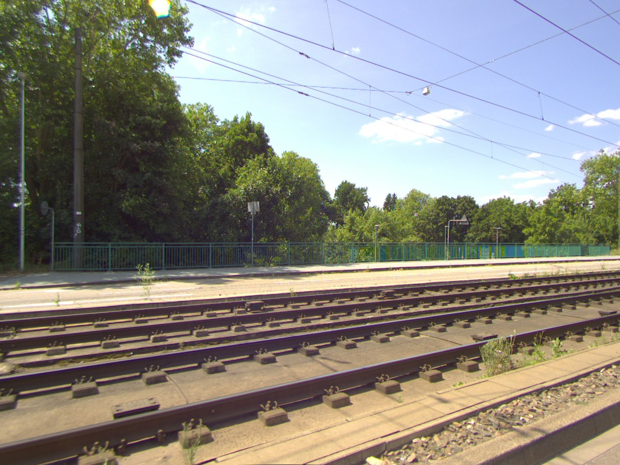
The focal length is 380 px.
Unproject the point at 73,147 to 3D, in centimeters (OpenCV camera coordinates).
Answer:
(-1339, -460, 2086)

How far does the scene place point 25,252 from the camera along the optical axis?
1836 cm

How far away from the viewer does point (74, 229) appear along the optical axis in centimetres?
1812

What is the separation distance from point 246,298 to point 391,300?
10.7 ft

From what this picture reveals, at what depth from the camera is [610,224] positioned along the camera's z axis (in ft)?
175

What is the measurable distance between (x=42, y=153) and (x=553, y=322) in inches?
1048

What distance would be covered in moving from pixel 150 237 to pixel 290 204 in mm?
8493

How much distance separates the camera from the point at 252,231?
22.4m

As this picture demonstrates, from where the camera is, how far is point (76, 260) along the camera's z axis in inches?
705

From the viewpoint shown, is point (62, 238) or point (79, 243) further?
point (62, 238)

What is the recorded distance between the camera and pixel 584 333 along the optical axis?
629cm

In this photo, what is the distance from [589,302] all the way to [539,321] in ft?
11.0

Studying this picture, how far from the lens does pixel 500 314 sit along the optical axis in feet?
25.2

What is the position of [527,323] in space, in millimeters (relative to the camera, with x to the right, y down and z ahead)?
(3881, 1562, 7049)

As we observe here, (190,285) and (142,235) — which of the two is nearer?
(190,285)

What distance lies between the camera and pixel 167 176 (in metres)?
20.5

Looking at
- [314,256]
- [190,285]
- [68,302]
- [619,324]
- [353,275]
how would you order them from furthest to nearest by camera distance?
[314,256] > [353,275] > [190,285] > [68,302] > [619,324]

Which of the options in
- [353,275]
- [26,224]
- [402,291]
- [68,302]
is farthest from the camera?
[26,224]

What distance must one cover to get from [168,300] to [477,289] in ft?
26.3

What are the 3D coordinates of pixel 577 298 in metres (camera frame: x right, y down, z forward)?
(6.49, 1.56, 9.65)

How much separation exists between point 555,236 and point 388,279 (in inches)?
1525

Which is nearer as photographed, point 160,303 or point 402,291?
point 160,303

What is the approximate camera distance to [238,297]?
8961mm
